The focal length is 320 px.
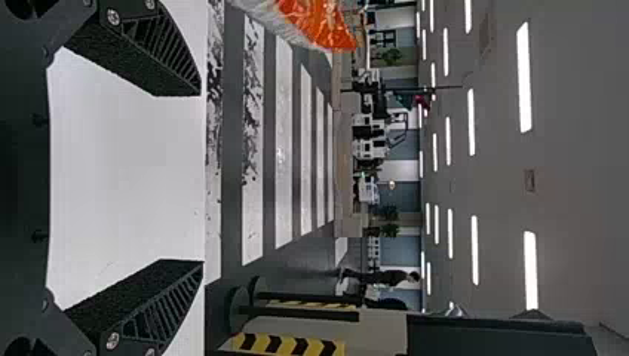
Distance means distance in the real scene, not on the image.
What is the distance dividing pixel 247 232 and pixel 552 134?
3.06m

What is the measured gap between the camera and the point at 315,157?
487.6 cm

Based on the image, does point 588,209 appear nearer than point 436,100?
Yes

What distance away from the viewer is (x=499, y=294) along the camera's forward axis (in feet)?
15.16

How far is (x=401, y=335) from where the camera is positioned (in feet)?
7.55

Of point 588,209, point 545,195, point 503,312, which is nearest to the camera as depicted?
point 588,209

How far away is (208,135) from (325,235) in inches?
153.30

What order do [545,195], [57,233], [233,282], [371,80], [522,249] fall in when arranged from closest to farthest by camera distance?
[57,233]
[233,282]
[545,195]
[522,249]
[371,80]

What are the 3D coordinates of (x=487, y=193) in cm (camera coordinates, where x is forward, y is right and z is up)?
(517.5, 270.5, -27.5)

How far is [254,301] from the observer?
2.58 metres

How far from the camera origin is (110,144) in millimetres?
403

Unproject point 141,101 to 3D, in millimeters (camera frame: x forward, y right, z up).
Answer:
(454, -252, 106)

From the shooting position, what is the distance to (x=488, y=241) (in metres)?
5.13

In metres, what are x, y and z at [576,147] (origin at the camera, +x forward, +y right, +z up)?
(2.766, 2.224, 0.252)

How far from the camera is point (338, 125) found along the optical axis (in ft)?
22.79

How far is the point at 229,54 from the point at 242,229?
1275 mm

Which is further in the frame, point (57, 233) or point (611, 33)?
point (611, 33)

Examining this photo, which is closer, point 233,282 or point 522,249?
point 233,282

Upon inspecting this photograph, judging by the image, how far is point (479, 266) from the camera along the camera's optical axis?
561.1 centimetres

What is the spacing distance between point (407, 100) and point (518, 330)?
5.49 metres

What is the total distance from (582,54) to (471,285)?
4757 millimetres

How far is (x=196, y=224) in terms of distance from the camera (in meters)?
0.58

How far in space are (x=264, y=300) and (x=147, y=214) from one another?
8.249ft
